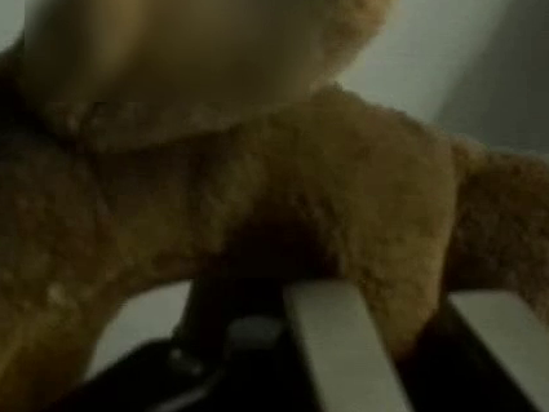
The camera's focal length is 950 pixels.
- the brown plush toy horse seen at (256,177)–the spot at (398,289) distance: 1.0 in
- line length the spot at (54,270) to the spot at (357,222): 1.6 in
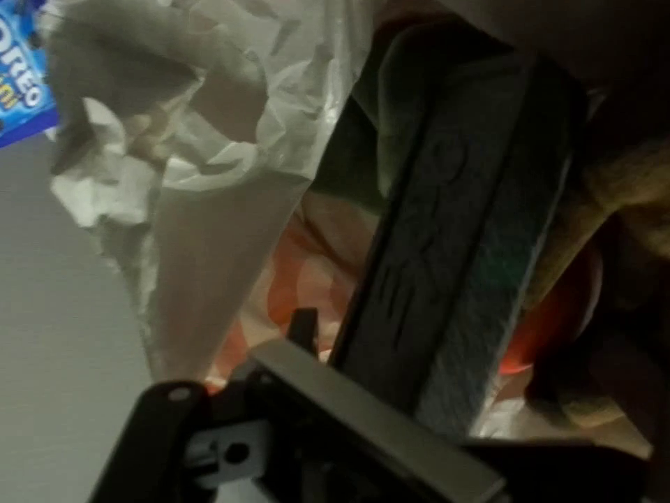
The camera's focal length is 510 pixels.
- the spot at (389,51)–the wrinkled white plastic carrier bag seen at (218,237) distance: 4.5 in
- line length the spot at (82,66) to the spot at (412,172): 5.7 in
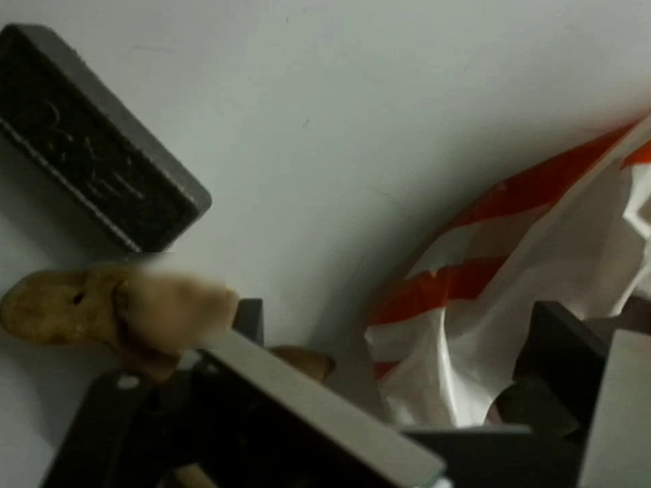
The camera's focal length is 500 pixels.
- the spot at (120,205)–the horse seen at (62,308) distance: 2.5 in
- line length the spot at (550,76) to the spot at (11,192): 11.9 in
